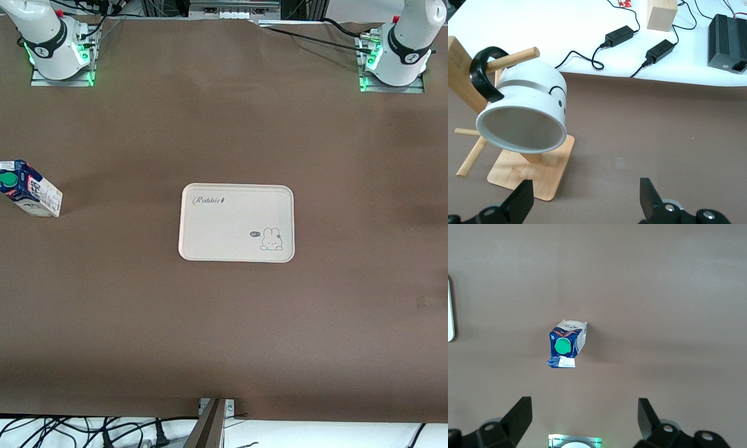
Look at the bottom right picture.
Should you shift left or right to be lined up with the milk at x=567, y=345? Left.
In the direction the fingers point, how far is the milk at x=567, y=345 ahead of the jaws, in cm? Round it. 21 centimetres.
